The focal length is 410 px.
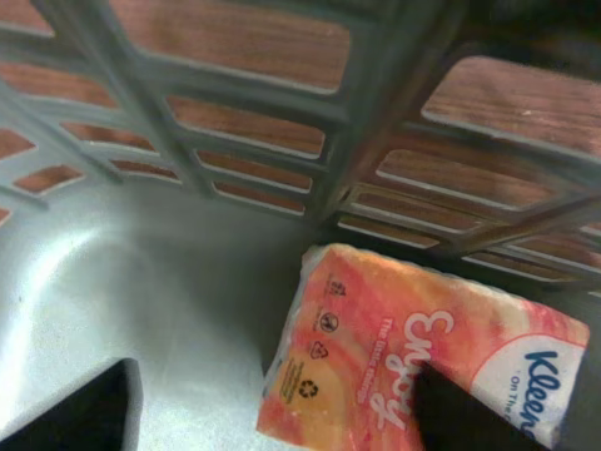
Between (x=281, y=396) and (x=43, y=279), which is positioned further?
(x=43, y=279)

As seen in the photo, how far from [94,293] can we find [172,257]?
0.028 m

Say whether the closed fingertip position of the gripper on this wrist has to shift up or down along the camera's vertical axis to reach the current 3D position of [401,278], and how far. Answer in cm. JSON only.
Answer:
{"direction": "up", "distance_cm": 2.0}

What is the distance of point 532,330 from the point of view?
10.9cm

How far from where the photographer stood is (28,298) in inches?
5.00

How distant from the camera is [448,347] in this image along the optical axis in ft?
0.354

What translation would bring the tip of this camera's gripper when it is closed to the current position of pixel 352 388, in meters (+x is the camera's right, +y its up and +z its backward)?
(0.021, -0.008, -0.011)

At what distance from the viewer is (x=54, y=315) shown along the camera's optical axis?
0.127 m

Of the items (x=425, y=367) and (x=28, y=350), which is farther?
(x=28, y=350)

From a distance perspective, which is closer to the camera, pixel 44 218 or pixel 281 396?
pixel 281 396

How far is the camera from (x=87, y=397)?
0.068 meters

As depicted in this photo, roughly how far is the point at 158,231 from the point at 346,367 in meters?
0.071

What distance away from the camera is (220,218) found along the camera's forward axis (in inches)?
5.16

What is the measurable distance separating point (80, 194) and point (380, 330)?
0.336 feet

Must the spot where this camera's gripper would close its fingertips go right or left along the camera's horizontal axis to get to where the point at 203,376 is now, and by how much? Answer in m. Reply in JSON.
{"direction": "left", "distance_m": 0.023}

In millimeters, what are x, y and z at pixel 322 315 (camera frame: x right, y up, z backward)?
(5, -23, -107)

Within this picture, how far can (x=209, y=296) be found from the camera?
12.9 cm

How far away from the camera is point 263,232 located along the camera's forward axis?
13.1 centimetres

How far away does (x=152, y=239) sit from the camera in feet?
0.423

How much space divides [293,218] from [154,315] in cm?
5.4

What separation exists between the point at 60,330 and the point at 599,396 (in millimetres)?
168

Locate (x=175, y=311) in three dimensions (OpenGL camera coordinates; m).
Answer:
(-0.040, -0.028, -0.128)

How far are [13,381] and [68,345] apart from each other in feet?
0.072

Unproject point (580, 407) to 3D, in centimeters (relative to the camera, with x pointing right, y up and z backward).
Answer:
(8.3, -5.5, -12.7)

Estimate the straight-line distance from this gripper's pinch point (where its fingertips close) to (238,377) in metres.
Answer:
0.038
